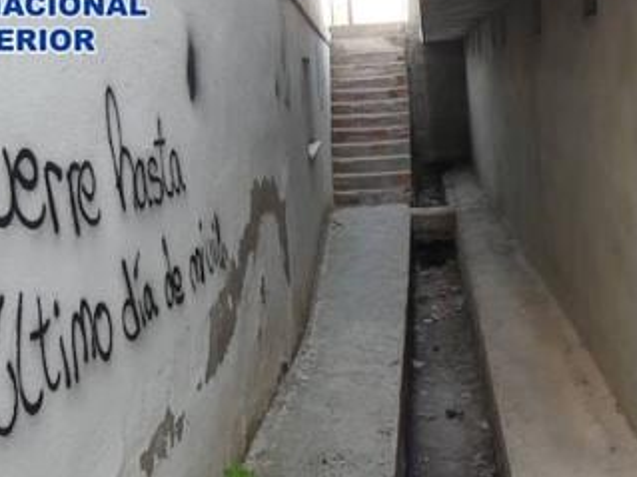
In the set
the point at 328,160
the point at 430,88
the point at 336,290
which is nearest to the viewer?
the point at 336,290

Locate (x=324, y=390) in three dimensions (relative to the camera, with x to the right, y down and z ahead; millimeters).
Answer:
(46, 1046, 6120)

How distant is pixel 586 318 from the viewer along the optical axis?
6.07m

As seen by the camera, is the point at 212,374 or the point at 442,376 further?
the point at 442,376

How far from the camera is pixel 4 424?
232 centimetres

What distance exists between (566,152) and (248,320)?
282 cm

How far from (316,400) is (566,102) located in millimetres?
2734

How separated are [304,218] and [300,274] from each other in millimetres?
815

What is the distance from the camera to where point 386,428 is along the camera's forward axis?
5.40m

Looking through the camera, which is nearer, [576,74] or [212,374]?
[212,374]

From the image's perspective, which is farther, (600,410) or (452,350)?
(452,350)

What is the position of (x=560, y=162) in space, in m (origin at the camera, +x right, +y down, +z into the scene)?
(1.88, -0.59, 6.73)

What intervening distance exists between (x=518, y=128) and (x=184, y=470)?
6397 millimetres

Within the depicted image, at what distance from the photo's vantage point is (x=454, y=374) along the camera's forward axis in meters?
8.00

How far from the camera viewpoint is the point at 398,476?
200 inches

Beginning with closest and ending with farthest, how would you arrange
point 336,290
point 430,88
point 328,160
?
point 336,290, point 328,160, point 430,88

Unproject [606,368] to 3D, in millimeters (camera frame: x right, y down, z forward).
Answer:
(1819, 822, 5483)

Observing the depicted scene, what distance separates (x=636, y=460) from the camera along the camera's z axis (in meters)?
4.57

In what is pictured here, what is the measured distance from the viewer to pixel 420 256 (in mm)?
11921

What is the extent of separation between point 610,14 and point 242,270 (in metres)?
2.47

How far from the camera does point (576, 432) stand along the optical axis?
5034mm

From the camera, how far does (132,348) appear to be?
319 centimetres

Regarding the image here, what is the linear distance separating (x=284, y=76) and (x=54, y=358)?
5.12m
